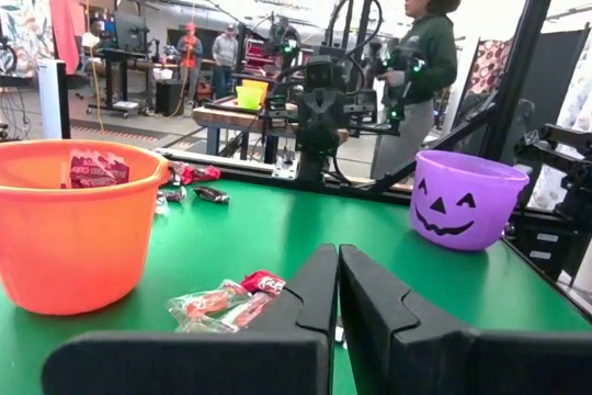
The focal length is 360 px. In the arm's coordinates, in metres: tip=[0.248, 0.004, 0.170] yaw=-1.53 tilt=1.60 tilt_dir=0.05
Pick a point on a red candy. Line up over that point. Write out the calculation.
Red candy: at (99, 168)
Going straight down, the gripper lands: below the picture
Offset right in the picture ≈ -0.234 m
Offset up in the picture ≈ 0.278 m
Picture right, in the arm's axes = (cos(yaw), sin(yaw)) = (cos(-1.53), sin(-1.53)) = (0.041, -0.999)
Picture up, in the arm's axes = (-sin(yaw), cos(yaw)) = (0.999, 0.041)
Move = offset right × picture right + offset up × picture up = -0.234 × (0.041, -0.999) + 0.278 × (0.999, 0.041) = (0.268, 0.245) m
Target = tip + move = (0.248, 0.004) + (0.268, 0.245) = (0.516, 0.249) m
Distance to move = √(0.268² + 0.245²) = 0.363 m
Lined up before moving (within 0.02 m)? 0.363 ≥ 0.02, so no
